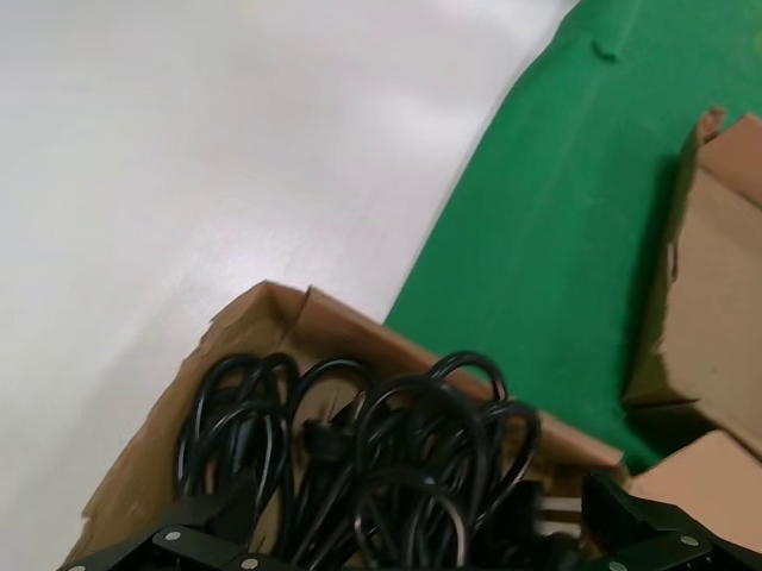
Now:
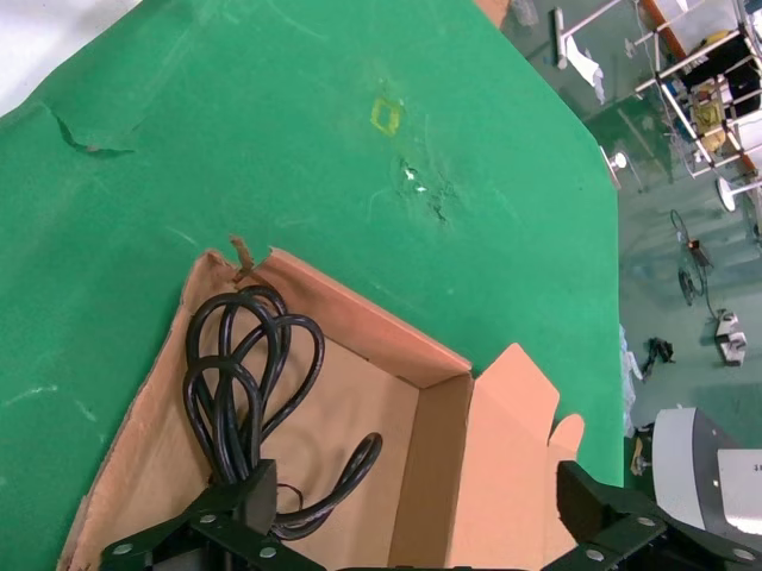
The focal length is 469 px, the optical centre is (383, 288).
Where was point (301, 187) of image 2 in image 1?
[715, 95]
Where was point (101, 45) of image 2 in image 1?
out of view
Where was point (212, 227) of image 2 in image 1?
[663, 118]
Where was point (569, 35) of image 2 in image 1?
out of view
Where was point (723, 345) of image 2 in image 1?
out of view
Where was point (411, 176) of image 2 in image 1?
out of view
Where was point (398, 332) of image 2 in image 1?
out of view
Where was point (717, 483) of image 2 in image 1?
out of view
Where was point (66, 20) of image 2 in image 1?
out of view
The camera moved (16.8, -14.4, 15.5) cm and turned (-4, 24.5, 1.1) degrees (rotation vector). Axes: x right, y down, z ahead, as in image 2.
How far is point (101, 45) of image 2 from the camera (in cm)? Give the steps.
In image 1: out of view, so can't triangulate
Depth by eye ~ 27.3 cm
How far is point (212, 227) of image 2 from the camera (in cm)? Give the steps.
In image 1: (663, 118)
Lens distortion: small
Without the rotation = (663, 118) rotated by (4, -24.5, -1.1) degrees = (436, 103)
Shift in x = 436 - 212 = 224 px
Pixels from centre = 436 - 383 = 53 px
Depth = (focal length * move right - pixels from centre * move ahead) / shift = (469 * 16.8 - 53 * 15.5) / 224 = (7879.2 - 821.5) / 224 = 7057.7 / 224 = 31.5 cm
